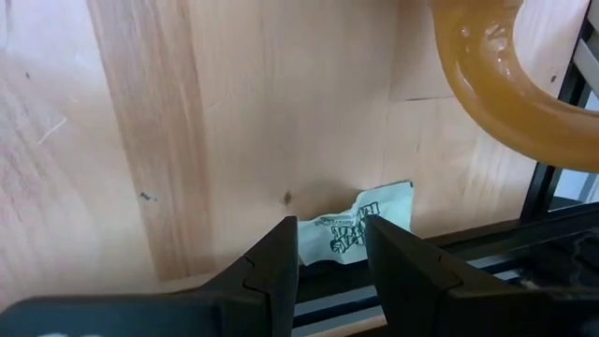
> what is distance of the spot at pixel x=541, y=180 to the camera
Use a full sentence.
From the viewpoint of this photo, the spot at pixel x=541, y=180 is 179 mm away.
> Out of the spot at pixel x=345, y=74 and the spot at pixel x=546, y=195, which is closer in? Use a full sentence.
Comparing the spot at pixel x=345, y=74 and the spot at pixel x=546, y=195, the smaller distance from the camera belongs to the spot at pixel x=345, y=74.
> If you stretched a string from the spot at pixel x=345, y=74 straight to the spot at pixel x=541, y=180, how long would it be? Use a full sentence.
The real-world distance between the spot at pixel x=345, y=74 and the spot at pixel x=541, y=180 is approximately 147 mm.
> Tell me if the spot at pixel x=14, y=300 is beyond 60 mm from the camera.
Yes.
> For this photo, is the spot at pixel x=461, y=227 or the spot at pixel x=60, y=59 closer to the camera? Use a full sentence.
Weighing the spot at pixel x=461, y=227 against the spot at pixel x=60, y=59 for camera distance, the nearer is the spot at pixel x=60, y=59.
